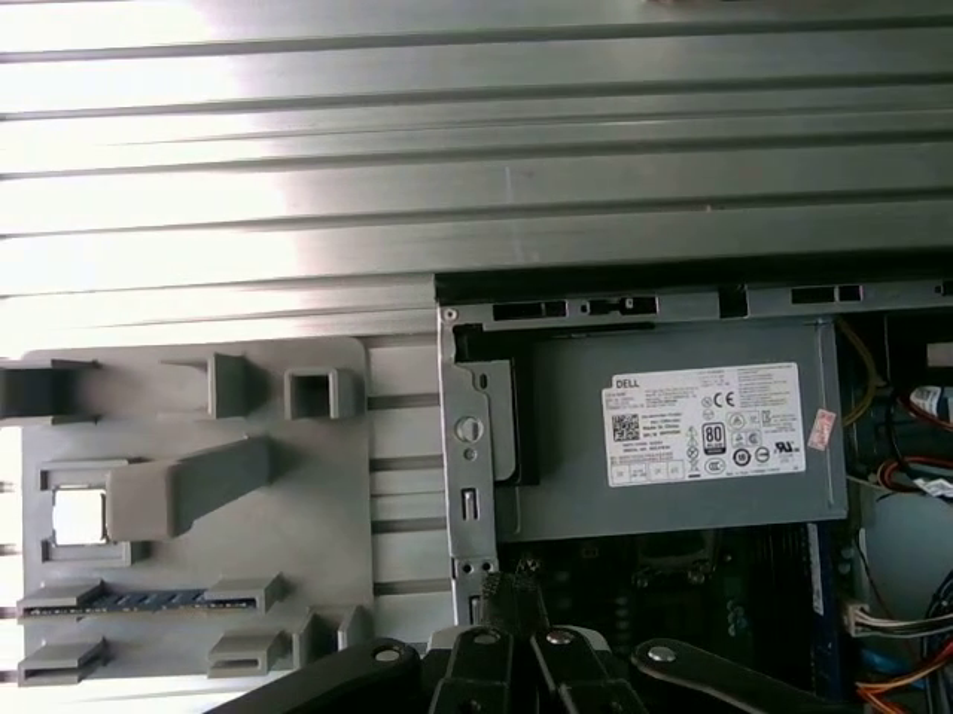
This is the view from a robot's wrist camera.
Width-wise, the grey power supply @ (670, 432) comes in at 7.9 cm.
At full length, the grey power supply @ (670, 432) measures close to 11.7 cm.
From the lens, the white label @ (702, 429) is about 22.7 cm away.
The blue-green memory stick @ (133, 601) has a depth from the camera of 35.3 cm.
Of the grey power supply @ (670, 432) and the grey holder tray @ (320, 493), the more remote from the camera is the grey holder tray.
